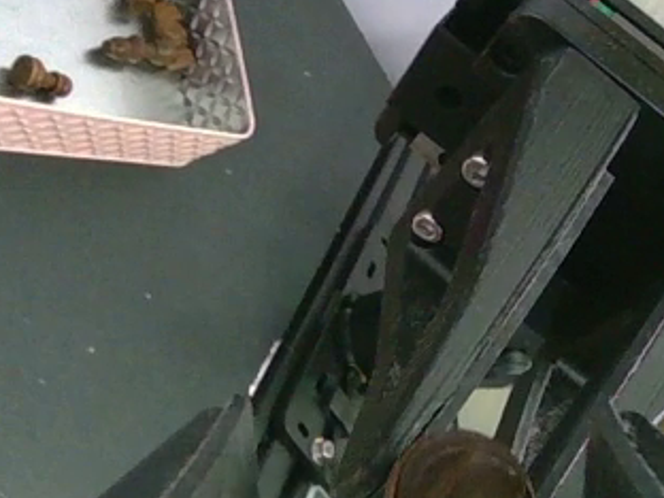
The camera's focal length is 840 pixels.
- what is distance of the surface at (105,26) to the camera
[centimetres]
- about 45.4 cm
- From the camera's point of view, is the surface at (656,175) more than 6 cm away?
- yep
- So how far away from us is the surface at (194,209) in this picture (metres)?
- about 0.480 m
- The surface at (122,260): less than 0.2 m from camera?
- nope
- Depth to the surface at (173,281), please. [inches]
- about 17.8 in
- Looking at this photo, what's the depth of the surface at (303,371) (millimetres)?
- about 504 mm
